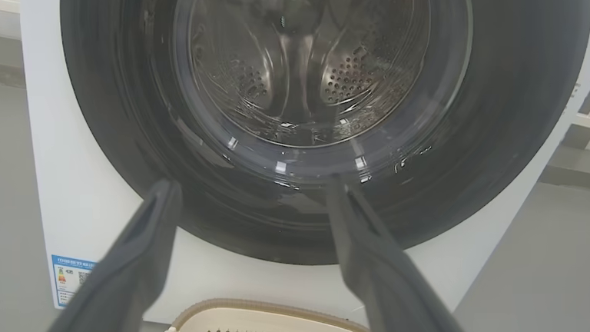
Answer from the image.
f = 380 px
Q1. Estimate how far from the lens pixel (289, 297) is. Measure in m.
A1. 0.546 meters

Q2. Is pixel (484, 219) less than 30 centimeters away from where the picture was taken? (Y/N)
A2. N

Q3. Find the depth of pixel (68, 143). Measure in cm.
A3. 39.2 centimeters

